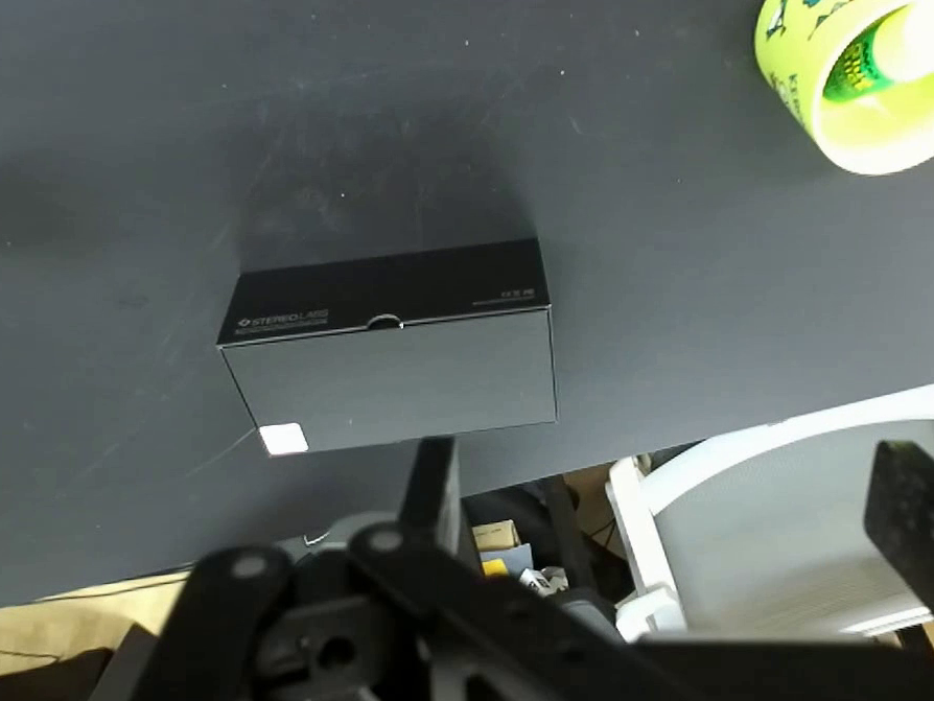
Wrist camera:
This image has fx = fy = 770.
With columns numbered from the right edge, is the column shift that would bring the cup to the centre negative or positive?
Answer: positive
Pushing the cup rightward: does that bring it nearer the image centre?
Answer: no
